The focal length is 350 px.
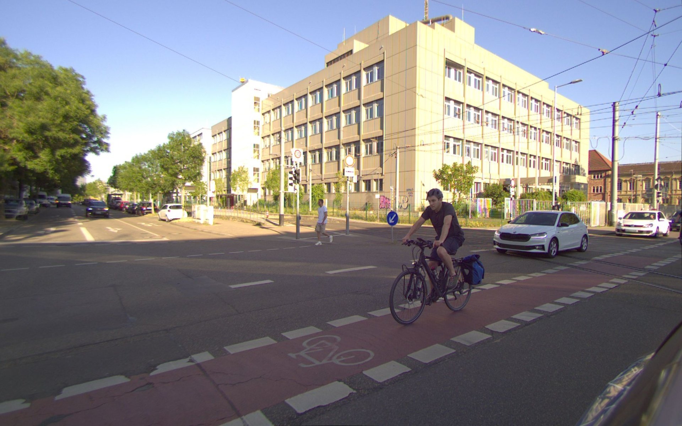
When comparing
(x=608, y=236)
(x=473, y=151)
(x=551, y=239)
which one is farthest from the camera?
(x=473, y=151)

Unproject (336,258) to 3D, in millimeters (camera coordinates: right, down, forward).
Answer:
(17, 1390, 10293)

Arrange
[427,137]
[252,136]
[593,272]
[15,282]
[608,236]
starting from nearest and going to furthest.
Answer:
[15,282], [593,272], [608,236], [427,137], [252,136]

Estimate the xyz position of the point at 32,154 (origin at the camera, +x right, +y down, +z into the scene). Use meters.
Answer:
(-20.61, -3.57, 23.87)

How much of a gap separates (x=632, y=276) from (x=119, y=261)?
12.8 m

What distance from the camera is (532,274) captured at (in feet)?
26.2

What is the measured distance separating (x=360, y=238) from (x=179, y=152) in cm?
1928

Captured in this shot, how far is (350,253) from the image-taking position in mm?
11452

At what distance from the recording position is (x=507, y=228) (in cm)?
1130

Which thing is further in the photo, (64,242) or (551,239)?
(64,242)

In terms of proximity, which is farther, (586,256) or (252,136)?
(252,136)

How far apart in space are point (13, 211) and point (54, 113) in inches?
411

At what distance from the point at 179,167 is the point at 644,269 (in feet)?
97.8

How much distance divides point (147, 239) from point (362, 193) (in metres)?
33.9

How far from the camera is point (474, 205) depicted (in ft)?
118

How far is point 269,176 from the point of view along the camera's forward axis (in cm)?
5123

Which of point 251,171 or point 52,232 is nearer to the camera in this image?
point 52,232

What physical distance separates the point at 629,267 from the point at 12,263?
51.9 ft

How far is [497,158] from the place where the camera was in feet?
171

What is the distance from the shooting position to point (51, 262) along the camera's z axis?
9.46 meters

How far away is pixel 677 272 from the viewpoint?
8.32m

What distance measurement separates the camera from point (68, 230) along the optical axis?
768 inches

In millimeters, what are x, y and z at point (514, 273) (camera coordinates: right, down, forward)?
(4134, 1438, 8189)
